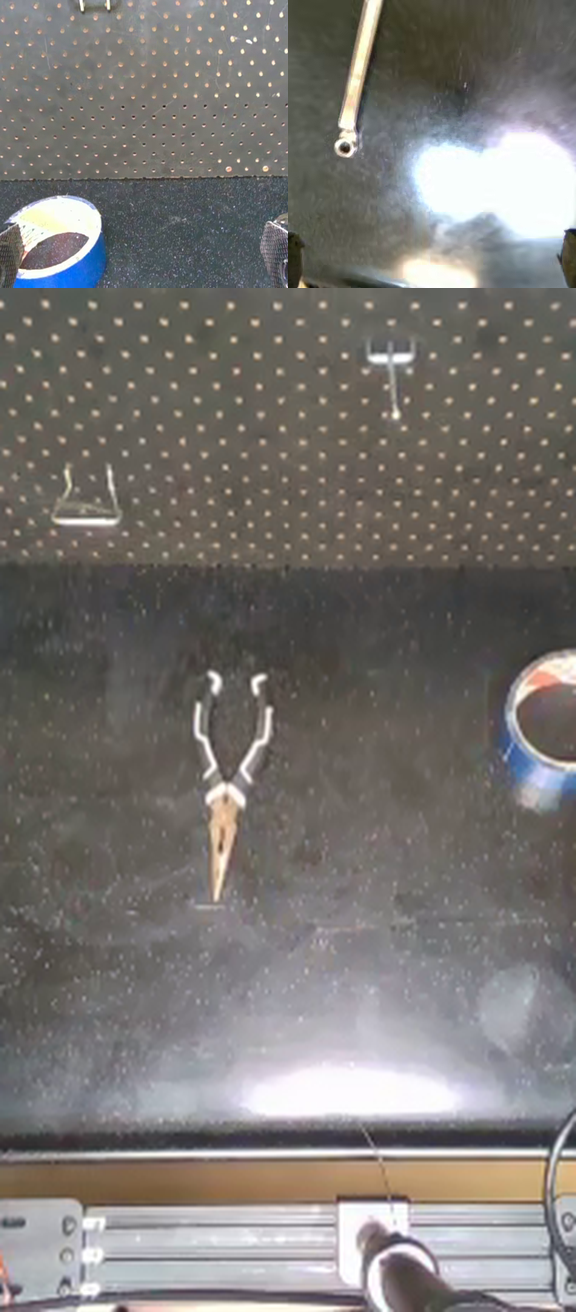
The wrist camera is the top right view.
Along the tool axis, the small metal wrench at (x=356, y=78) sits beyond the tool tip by 17 centimetres.
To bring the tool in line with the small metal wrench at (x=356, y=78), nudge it left.
